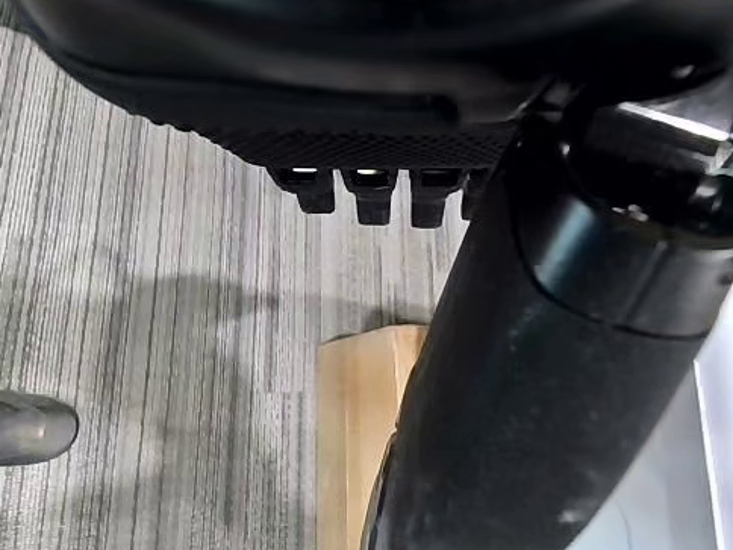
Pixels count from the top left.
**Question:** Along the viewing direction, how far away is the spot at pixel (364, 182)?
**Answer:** 13.4 centimeters

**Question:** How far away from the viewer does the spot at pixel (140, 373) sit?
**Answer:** 53.6 centimeters

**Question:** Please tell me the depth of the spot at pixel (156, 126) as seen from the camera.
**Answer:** 59.7 centimeters

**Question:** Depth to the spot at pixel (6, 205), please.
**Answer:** 52.3 centimeters

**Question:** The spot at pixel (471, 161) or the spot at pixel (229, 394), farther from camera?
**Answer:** the spot at pixel (229, 394)

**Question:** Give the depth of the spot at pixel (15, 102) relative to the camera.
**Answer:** 54.5 centimeters

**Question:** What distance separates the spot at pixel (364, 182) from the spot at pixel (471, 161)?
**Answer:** 5.5 centimeters

